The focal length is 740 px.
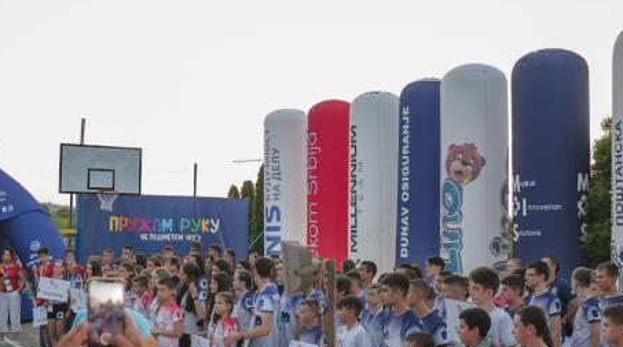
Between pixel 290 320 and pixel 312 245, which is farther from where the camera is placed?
pixel 312 245

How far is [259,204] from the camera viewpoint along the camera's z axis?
1486 inches

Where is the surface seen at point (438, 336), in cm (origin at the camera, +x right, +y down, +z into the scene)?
(112, 145, 656)

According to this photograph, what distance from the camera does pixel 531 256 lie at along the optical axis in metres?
12.3

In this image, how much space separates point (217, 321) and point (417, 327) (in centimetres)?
274

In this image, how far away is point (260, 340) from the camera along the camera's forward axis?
7734 mm

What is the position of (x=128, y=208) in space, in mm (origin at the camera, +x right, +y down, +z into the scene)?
(-5987, 1146, 23802)

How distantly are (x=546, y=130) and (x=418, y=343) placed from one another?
7.55 m

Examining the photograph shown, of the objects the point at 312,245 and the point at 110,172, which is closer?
the point at 312,245

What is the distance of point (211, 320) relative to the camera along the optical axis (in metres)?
8.66

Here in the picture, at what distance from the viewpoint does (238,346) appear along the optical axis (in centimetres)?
845

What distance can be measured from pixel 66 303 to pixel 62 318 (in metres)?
0.29

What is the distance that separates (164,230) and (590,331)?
60.3 ft

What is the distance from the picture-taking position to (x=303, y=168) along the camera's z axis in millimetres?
18617

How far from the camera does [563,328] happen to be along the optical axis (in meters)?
8.27

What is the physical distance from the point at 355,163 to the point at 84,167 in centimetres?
1047

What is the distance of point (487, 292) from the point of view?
21.2 feet

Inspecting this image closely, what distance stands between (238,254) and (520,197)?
14.1m

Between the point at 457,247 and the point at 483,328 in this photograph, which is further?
the point at 457,247

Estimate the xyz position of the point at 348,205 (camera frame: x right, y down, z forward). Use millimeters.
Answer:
(851, 751, 17079)

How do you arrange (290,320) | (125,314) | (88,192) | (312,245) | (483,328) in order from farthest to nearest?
(88,192) → (312,245) → (290,320) → (483,328) → (125,314)

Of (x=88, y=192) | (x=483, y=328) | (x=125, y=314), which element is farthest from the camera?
(x=88, y=192)

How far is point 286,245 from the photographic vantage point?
20.2ft
